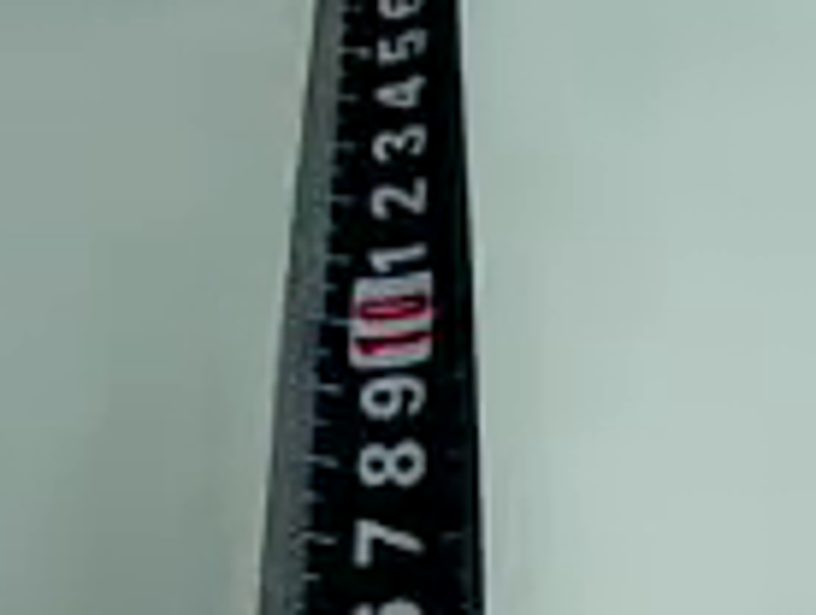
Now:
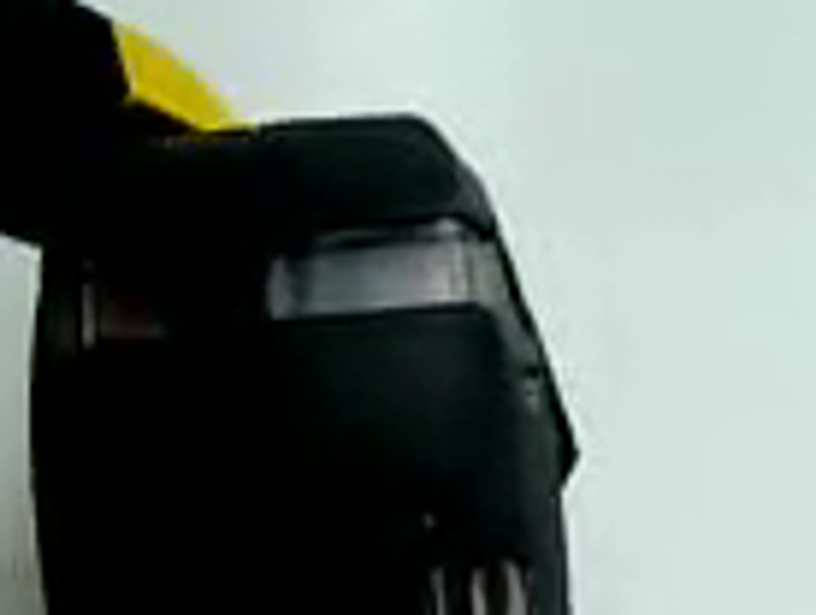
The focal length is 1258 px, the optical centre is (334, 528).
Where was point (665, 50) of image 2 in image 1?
out of view
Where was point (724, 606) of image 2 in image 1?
out of view
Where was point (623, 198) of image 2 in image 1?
out of view
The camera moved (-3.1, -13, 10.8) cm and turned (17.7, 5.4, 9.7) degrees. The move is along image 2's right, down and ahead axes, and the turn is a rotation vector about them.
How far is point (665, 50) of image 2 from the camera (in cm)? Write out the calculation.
Same point in image 1: out of view, so can't triangulate
Estimated depth ≈ 28.6 cm
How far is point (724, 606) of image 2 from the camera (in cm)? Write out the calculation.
Same point in image 1: out of view, so can't triangulate
Estimated depth ≈ 17.9 cm
